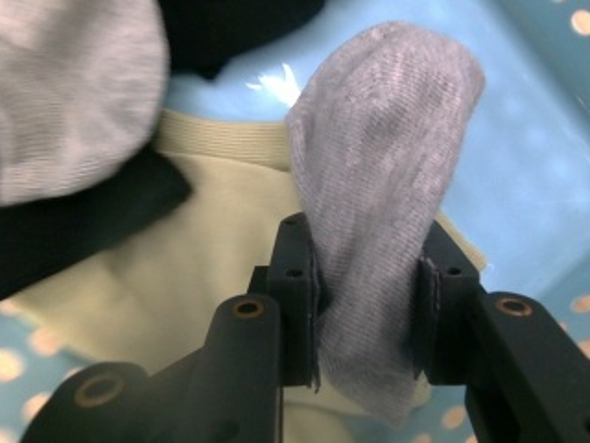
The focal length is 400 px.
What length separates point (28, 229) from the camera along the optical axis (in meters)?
0.121

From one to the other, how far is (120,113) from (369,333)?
94 mm

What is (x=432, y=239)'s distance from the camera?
9.1 centimetres

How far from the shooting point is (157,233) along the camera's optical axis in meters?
0.143

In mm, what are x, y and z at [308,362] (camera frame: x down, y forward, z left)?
(28, 79, -3)

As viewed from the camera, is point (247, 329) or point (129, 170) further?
point (129, 170)

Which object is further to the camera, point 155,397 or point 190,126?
point 190,126

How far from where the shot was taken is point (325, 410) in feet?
0.462

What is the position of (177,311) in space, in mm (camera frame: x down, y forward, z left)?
(31, 141, 40)

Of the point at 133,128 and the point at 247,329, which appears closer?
the point at 247,329

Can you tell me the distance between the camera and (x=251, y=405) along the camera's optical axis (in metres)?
0.051

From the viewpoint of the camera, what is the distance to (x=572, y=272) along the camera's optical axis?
0.499ft

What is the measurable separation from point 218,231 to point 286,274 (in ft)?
0.226

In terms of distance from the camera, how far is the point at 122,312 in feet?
0.444

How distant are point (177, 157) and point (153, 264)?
3.8cm

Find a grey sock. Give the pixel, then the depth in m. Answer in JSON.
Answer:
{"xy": [382, 185], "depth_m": 0.084}

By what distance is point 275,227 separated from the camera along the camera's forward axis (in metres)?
0.144

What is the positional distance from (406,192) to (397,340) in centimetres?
3.3
